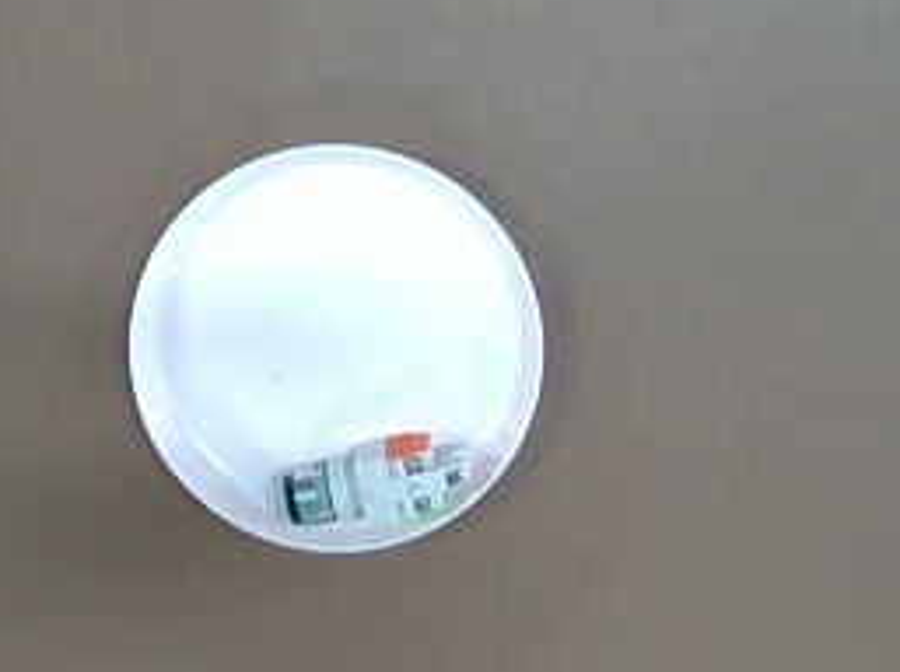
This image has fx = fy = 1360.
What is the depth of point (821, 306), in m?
0.61
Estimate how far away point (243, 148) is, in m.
0.61
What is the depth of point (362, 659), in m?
0.64
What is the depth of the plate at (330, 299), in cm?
61.0
